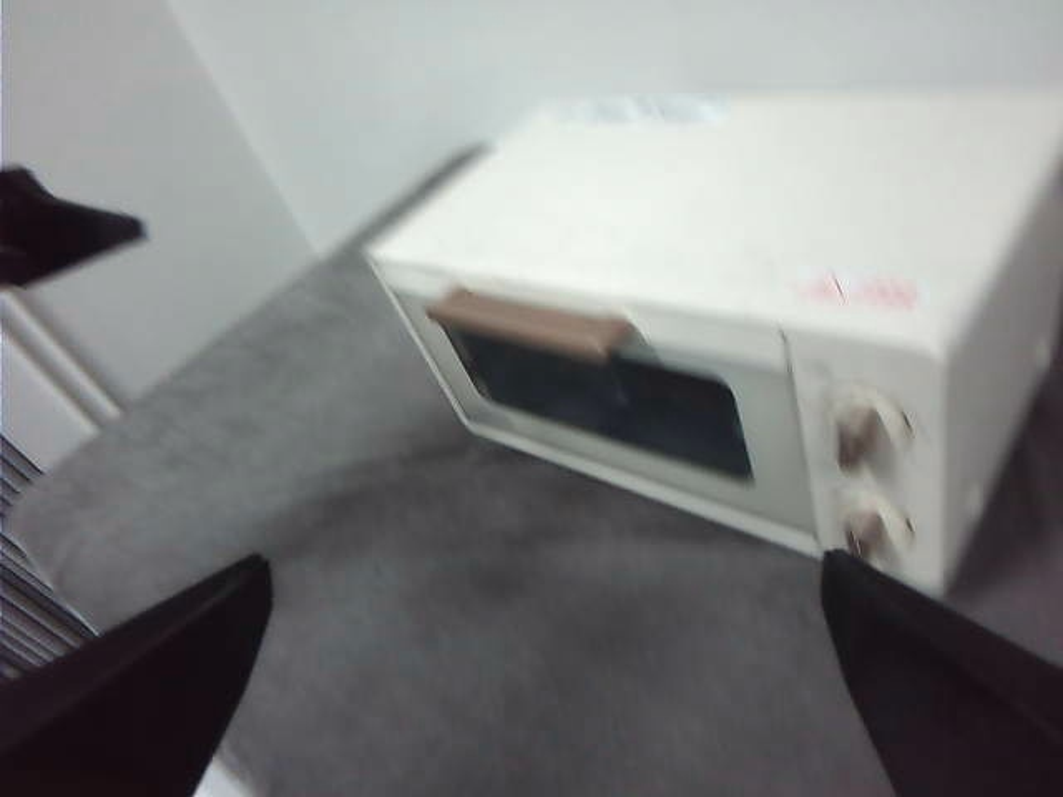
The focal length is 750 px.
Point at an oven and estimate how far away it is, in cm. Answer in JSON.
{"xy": [748, 201], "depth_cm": 38.8}
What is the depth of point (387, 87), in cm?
109.2
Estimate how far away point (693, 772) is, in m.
0.39
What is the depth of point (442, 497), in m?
0.60
